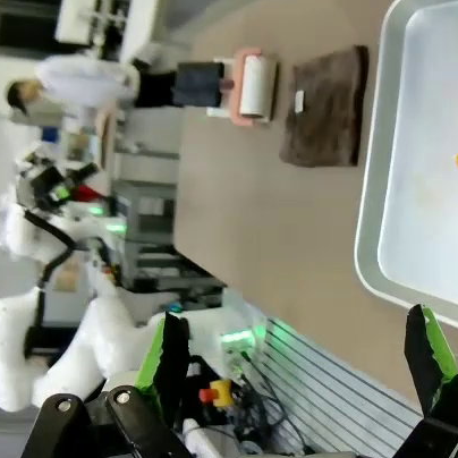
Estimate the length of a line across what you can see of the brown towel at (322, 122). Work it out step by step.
Real span ≈ 16.3 cm
Edge pixels: (318, 165), (329, 55)
Apparent span = √((329 − 318)² + (165 − 55)²) = 111 px
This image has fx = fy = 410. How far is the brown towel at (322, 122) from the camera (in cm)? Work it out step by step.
Distance = focal length × real span / apparent span = 410 × 16.3 / 111 = 60.2 cm
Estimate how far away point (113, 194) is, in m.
2.473
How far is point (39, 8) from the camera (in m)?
4.407
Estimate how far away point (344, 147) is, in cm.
54.1
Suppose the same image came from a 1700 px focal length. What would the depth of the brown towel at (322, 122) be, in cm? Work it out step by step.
Distance = focal length × real span / apparent span = 1700 × 16.3 / 111 = 249.6 cm
